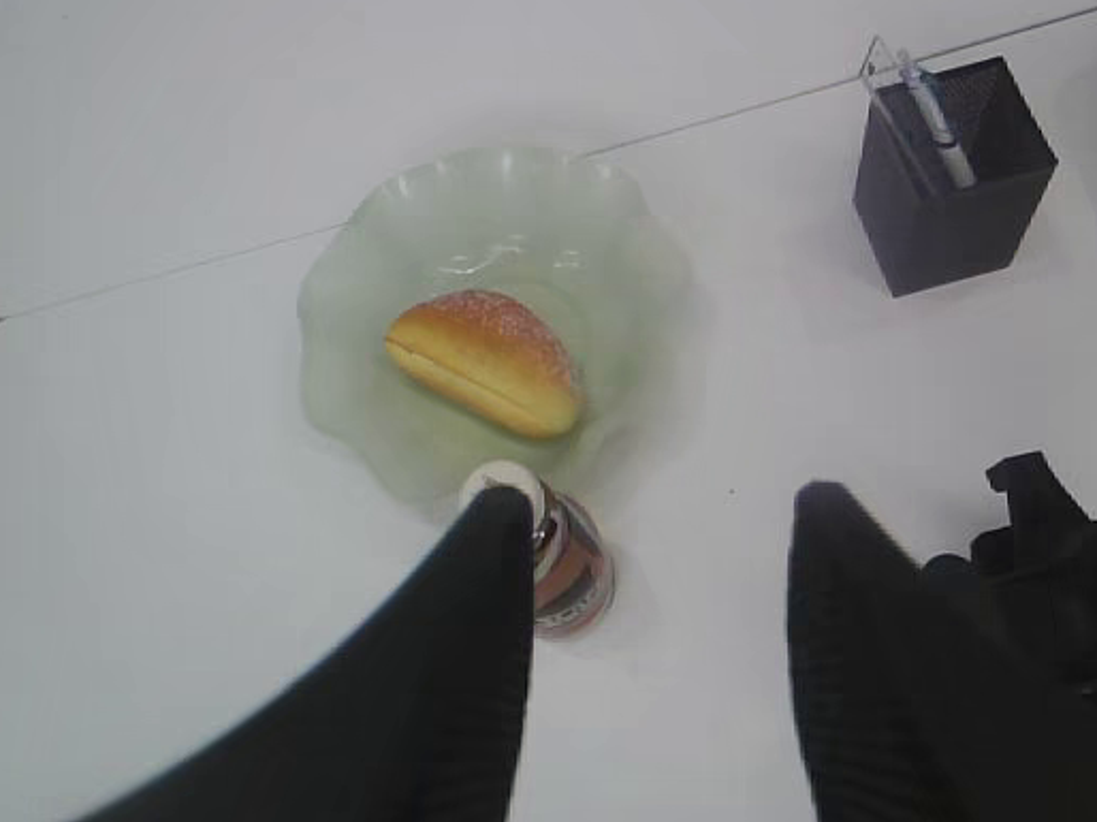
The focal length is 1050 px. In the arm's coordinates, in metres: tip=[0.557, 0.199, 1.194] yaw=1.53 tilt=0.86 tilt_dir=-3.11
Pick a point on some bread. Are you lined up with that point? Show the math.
Bread: at (474, 344)
Where the gripper would land if it went straight down: (718, 777)
Offset right in the picture ≈ -0.121 m
Offset up in the picture ≈ 0.200 m
Picture right, in the arm's axes = (cos(yaw), sin(yaw)) = (cos(1.53), sin(1.53)) = (0.041, 0.999)
Picture up, in the arm's axes = (-sin(yaw), cos(yaw)) = (-0.999, 0.041)
Move = offset right × picture right + offset up × picture up = -0.121 × (0.041, 0.999) + 0.200 × (-0.999, 0.041) = (-0.205, -0.113) m
Goal = tip + move = (0.557, 0.199) + (-0.205, -0.113) = (0.352, 0.086) m
Distance to move = √((-0.205)² + (-0.113)²) = 0.234 m
Lined up (within 0.02 m)? 0.234 ≥ 0.02, so no
